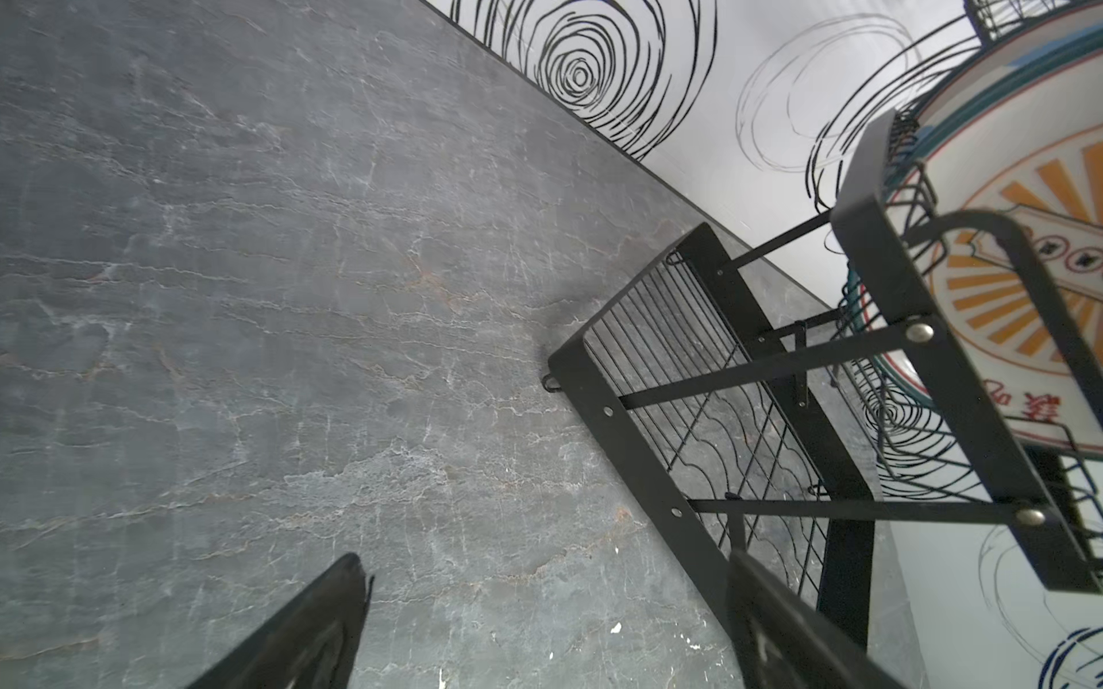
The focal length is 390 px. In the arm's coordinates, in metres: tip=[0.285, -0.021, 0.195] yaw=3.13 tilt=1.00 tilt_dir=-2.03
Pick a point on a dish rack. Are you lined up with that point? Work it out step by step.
Dish rack: at (633, 459)
Spot straight below the gripper: (381, 539)
Error right in the picture ~ 0.174 m
Error up in the picture ~ 0.052 m
Picture right, in the arm's axes = (cos(yaw), sin(yaw)) = (cos(3.13), sin(3.13)) = (-1.000, 0.012)
Picture up, in the arm's axes = (-sin(yaw), cos(yaw)) = (-0.012, -1.000)
Move = error right * picture right + error up * picture up = 0.174 * (-1.000, 0.012) + 0.052 * (-0.012, -1.000) = (-0.175, -0.050) m
New position = tip + move = (0.285, -0.021) + (-0.175, -0.050) = (0.110, -0.071) m
Distance to move = sqrt((-0.175)**2 + (-0.050)**2) = 0.182 m
Lined up (within 0.02 m)? 0.182 >= 0.02, so no
